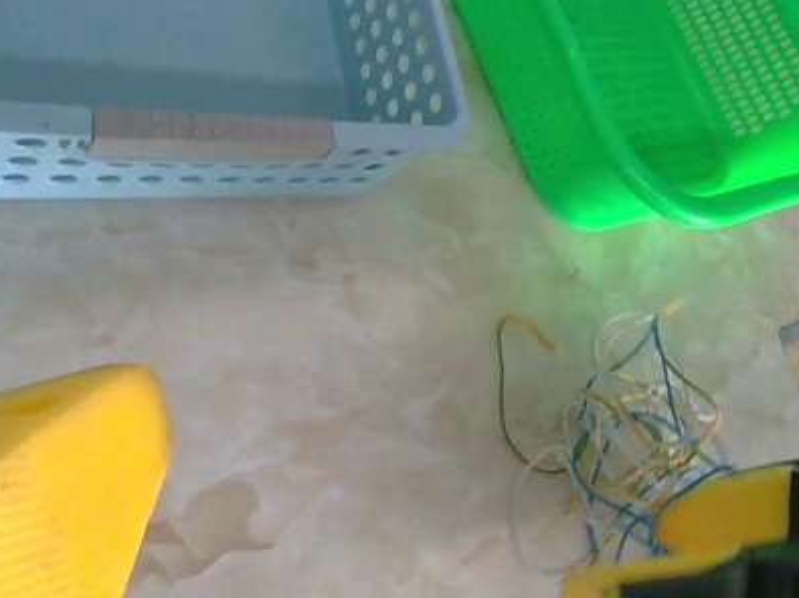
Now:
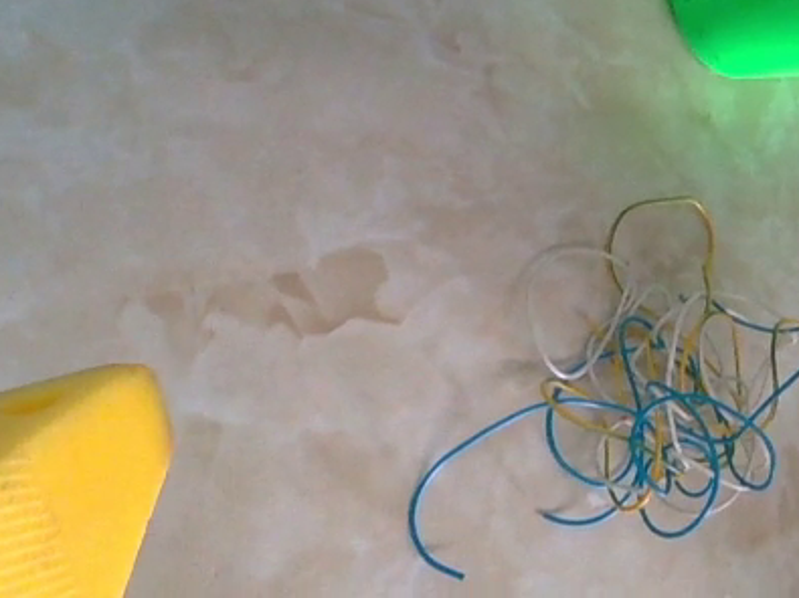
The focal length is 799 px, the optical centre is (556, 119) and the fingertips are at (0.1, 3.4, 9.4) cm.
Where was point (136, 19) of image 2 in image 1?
out of view
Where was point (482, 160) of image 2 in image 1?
[347, 367]
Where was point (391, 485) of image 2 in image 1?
out of view
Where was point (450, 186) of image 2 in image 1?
[316, 400]
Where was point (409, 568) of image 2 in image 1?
out of view
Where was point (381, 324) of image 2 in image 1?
[255, 551]
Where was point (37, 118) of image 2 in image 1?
out of view
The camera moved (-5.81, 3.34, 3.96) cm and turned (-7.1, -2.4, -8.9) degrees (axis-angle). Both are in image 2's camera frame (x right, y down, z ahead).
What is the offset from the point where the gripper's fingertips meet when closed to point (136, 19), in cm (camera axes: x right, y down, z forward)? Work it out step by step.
In image 1: out of view, so can't triangulate
Depth ≈ 24.4 cm
Right of the camera ≈ -13.0 cm
Down from the camera ≈ -3.1 cm
Offset = (right, down, depth) − fingertips = (-13.0, -3.1, 24.4) − (0.1, 3.4, 9.4) = (-13.1, -6.5, 15.0) cm
Is that point where the fingertips would close? no
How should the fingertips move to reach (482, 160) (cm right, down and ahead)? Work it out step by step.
In image 1: (347, 367)
Lens distortion: small
Without the rotation = (347, 367) rotated by (7.1, 2.4, 8.9) degrees = (361, 229)
Disparity in x = 361 − 482 = -121 px
Pixels from centre = 361 − 556 = -195 px
Depth = (focal length × move right − pixels from centre × move ahead) ÷ disparity = (799 × (-5.81) − (-195) × 3.96) ÷ (-121) = (-4642.19 − (-772.2)) ÷ (-121) = -3869.99 ÷ (-121) = 32.0 cm
Right of the camera = (x − centre x) × depth ÷ focal length = (482 − 556) × 32.0 ÷ 799 = -3.0 cm
Down from the camera = (y − centre y) × depth ÷ focal length = (160 − 119) × 32.0 ÷ 799 = 1.6 cm
Offset = (right, down, depth) − fingertips = (-3.0, 1.6, 32.0) − (0.1, 3.4, 9.4) = (-3.1, -1.8, 22.6) cm
Is that point where the fingertips would close? no
